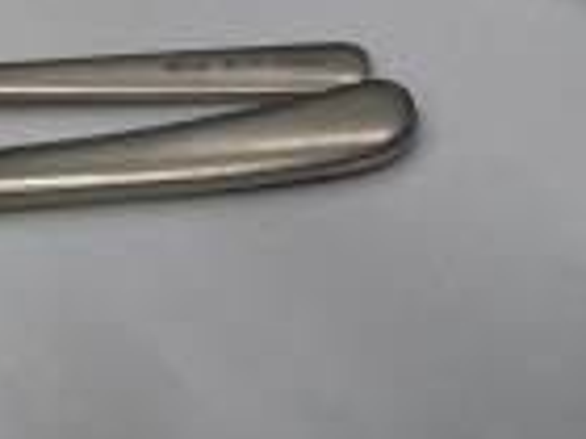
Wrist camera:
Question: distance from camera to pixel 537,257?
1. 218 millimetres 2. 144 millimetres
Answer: 2

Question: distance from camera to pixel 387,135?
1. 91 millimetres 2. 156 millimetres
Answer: 2

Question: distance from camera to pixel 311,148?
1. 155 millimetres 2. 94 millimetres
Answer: 1

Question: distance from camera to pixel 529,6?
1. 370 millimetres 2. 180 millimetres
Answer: 2

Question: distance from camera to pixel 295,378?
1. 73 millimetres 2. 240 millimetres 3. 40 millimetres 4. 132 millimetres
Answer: 4

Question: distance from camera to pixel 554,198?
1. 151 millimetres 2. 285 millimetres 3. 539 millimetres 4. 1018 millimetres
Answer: 1

